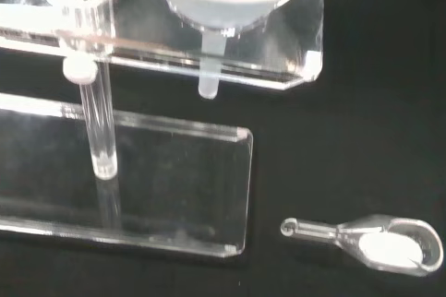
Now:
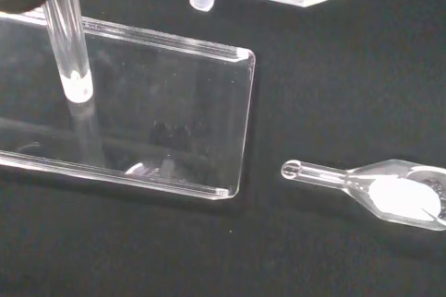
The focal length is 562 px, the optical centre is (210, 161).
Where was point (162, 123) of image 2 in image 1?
[176, 192]
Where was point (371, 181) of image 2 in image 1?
[360, 234]
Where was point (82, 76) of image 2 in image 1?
[109, 156]
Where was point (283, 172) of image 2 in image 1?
[282, 229]
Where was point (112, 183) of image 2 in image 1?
[135, 245]
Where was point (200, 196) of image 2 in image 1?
[212, 253]
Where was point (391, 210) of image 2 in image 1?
[379, 259]
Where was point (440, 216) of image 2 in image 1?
[423, 262]
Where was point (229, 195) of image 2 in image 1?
[236, 250]
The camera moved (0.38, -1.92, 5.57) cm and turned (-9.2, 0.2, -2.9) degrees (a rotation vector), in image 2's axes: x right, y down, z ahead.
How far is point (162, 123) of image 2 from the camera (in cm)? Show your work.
Same point in image 1: (176, 192)
Lens distortion: small
Without the rotation = (176, 192) rotated by (9.2, -0.2, 2.9) degrees = (175, 100)
Parallax in y = 100 − 123 = -23 px
Pixels from centre = 100 − 161 = -61 px
Depth = (focal length × move down − pixels from centre × move ahead) / parallax = (562 × (-1.92) − (-61) × 5.57) / (-23) = (-1079.04 − (-339.77)) / (-23) = -739.27 / (-23) = 32.1 cm
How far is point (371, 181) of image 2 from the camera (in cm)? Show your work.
Same point in image 1: (360, 234)
Lens distortion: small
Without the rotation = (360, 234) rotated by (9.2, -0.2, 2.9) degrees = (355, 151)
Parallax in y = 151 − 181 = -30 px
Pixels from centre = 151 − 161 = -10 px
Depth = (focal length × move down − pixels from centre × move ahead) / parallax = (562 × (-1.92) − (-10) × 5.57) / (-30) = (-1079.04 − (-55.7)) / (-30) = -1023.34 / (-30) = 34.1 cm
